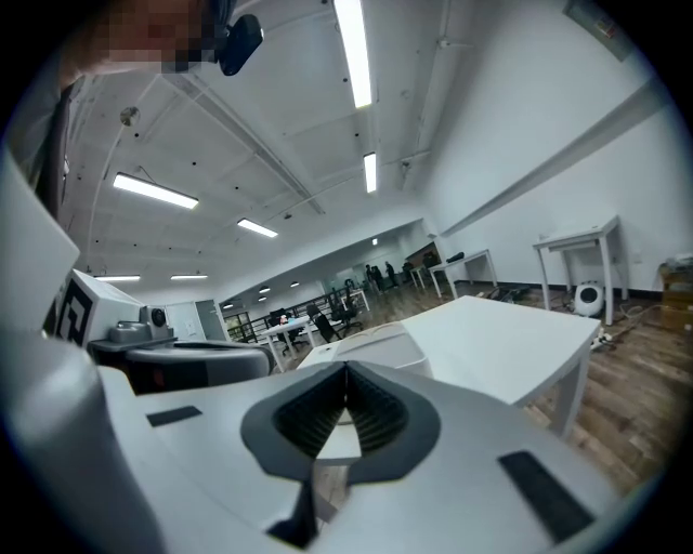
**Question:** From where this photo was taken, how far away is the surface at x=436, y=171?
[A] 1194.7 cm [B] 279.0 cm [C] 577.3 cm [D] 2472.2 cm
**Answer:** [B]

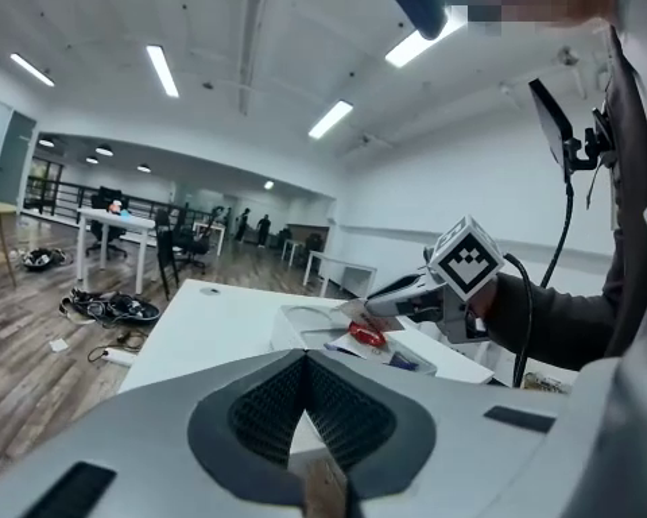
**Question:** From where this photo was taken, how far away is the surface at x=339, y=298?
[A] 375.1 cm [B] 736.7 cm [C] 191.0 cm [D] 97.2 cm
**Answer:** [A]

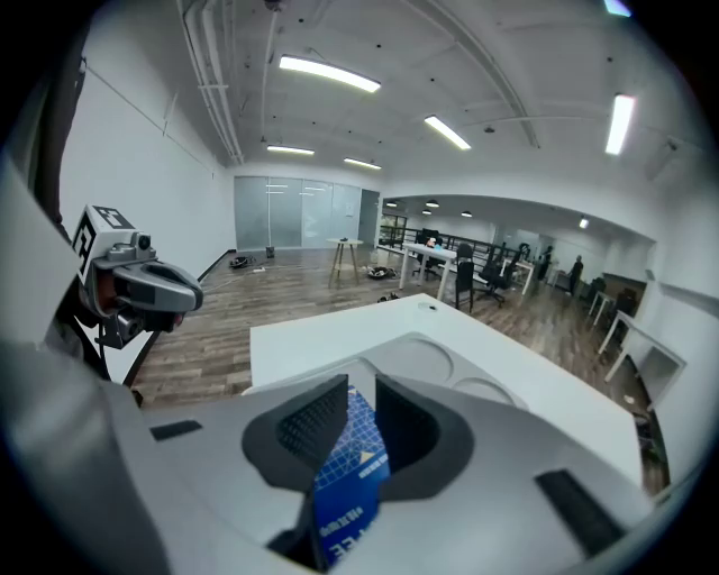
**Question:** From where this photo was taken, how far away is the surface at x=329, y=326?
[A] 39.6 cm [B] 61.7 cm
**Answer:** [A]

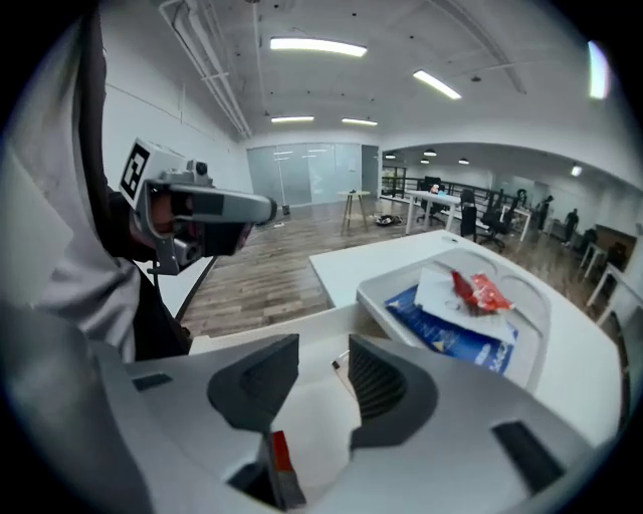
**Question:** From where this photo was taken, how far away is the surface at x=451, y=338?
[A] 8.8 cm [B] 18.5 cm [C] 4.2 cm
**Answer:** [A]

